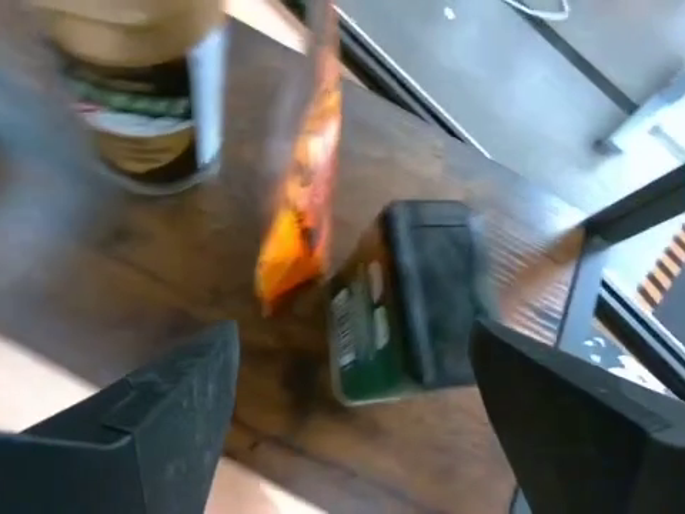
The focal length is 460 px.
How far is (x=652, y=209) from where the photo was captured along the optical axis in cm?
23.8

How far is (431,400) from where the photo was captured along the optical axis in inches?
8.23

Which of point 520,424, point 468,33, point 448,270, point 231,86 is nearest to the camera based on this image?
point 520,424

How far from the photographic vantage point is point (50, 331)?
178 mm

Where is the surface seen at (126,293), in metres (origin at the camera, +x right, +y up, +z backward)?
(-0.092, -0.016, -0.191)

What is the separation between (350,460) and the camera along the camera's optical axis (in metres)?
0.191

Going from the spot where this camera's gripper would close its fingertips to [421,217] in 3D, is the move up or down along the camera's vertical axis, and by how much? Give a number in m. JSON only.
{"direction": "up", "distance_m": 0.032}

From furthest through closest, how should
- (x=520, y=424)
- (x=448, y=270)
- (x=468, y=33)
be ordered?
(x=468, y=33), (x=448, y=270), (x=520, y=424)

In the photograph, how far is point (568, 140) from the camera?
5.290 ft

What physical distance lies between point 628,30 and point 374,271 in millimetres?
2283

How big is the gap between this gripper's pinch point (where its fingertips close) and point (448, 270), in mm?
46

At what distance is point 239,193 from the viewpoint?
0.719 ft

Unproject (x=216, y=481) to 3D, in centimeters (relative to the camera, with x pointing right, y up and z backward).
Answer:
(-5.0, -8.8, -17.7)

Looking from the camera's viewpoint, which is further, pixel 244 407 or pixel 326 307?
pixel 326 307

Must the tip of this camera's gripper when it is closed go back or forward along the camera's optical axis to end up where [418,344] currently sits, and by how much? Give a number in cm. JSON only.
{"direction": "forward", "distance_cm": 2.3}

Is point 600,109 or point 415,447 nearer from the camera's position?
point 415,447

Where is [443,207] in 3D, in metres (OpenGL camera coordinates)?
(0.032, 0.016, -0.150)

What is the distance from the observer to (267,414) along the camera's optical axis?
189 millimetres

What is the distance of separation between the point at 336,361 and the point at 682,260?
5.743ft

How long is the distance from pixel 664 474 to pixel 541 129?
5.664ft

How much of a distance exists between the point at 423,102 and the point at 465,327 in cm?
31.3

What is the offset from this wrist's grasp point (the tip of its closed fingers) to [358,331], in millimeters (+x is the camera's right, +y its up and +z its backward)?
(2, -8, -60)

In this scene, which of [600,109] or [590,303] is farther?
[600,109]

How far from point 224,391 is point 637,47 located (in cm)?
231.2

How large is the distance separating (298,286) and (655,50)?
2.290 meters

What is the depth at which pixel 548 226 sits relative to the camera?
0.262m

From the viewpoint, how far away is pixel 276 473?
0.183 m
